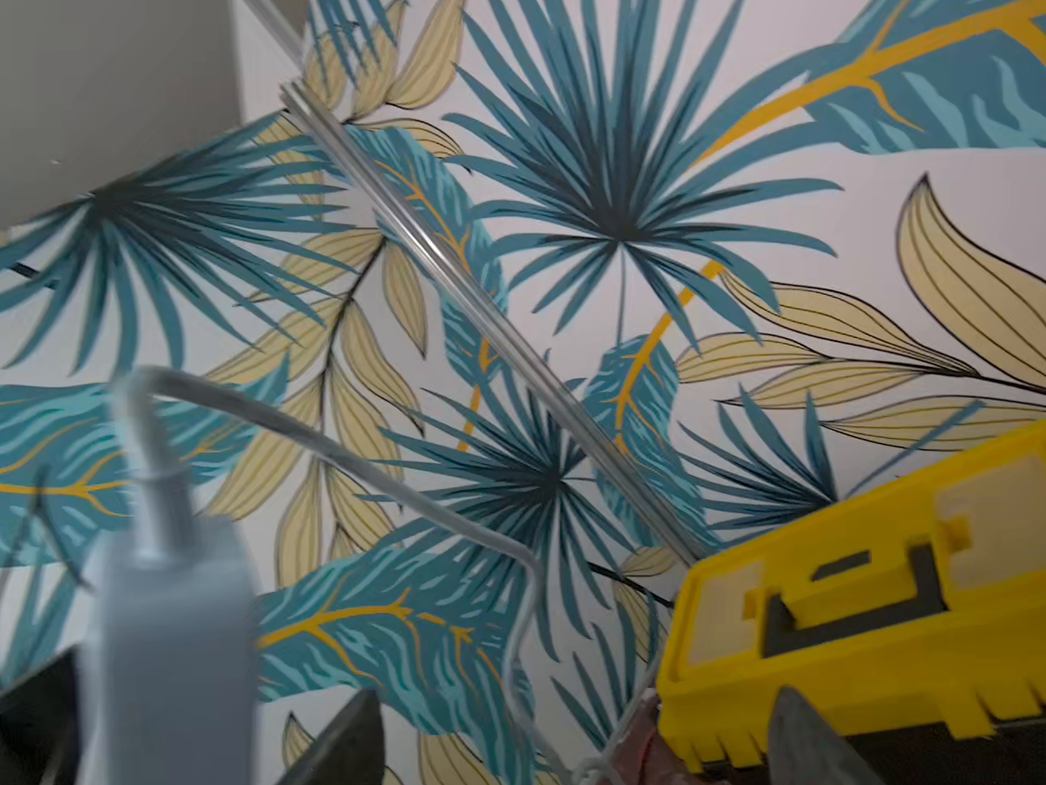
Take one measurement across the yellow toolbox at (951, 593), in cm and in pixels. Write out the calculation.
True size ≈ 17.0 cm
Endpoints: (935, 465), (969, 738)
Size in the image = √((969 − 935)² + (738 − 465)²) = 275 px
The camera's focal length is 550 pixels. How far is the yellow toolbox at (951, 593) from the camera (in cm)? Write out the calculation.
Distance = focal length × true size / size in the image = 550 × 17.0 / 275 = 34.0 cm
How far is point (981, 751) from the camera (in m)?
0.339
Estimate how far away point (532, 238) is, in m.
0.734
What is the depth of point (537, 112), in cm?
60.7
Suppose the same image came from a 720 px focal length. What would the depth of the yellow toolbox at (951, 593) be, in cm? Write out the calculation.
Distance = focal length × true size / size in the image = 720 × 17.0 / 275 = 44.5 cm
